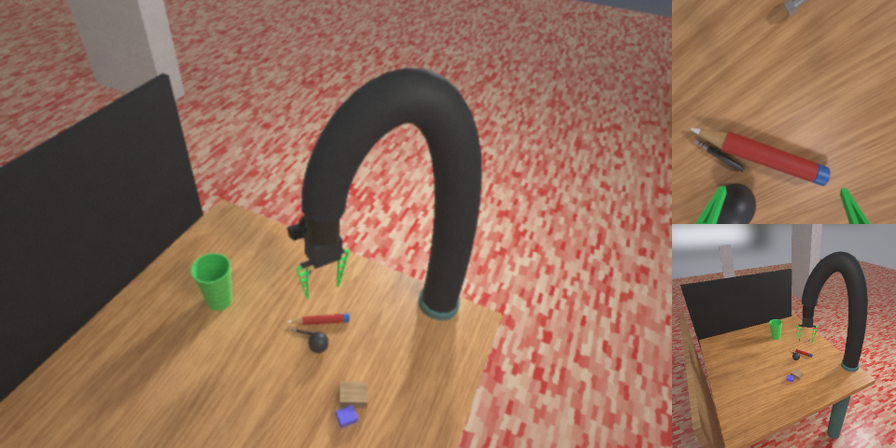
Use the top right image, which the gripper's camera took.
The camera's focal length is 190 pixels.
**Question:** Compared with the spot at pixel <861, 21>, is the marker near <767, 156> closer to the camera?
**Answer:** No.

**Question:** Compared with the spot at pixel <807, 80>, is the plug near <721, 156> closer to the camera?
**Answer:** No.

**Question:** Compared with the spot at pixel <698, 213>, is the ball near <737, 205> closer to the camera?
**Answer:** Yes.

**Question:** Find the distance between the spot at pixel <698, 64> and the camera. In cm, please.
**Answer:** 15.2 centimeters.

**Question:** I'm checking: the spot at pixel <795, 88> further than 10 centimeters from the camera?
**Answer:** Yes.

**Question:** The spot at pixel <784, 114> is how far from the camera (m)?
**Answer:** 0.170 meters.

